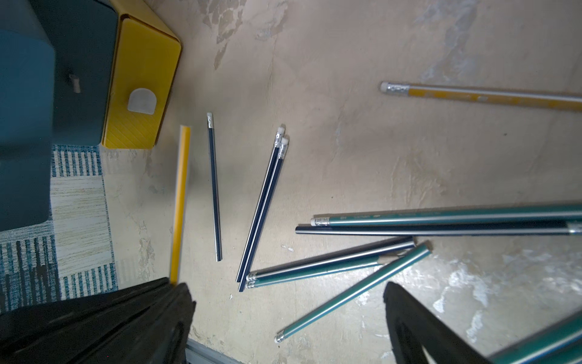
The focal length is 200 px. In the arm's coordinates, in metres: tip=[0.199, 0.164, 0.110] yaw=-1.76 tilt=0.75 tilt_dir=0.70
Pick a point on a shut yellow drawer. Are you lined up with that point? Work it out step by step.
Shut yellow drawer: pixel (142, 94)
Where the gripper would land, going straight down: (355, 242)
Offset right in the image ≈ -0.296 m
Offset up in the image ≈ 0.163 m
Image right, in the arm's axes = (cos(yaw), sin(yaw)) = (cos(-1.76), sin(-1.76)) = (-0.188, -0.982)
Image up, in the arm's axes = (-sin(yaw), cos(yaw)) = (0.982, -0.188)
Move = offset right × image right + offset up × image up = -0.296 × (-0.188, -0.982) + 0.163 × (0.982, -0.188) = (0.216, 0.260) m
New position = tip + move = (0.199, 0.164) + (0.216, 0.260) = (0.415, 0.424) m
Distance to move = √(0.216² + 0.260²) = 0.338 m
Lined up (within 0.02 m)? 0.338 ≥ 0.02, so no
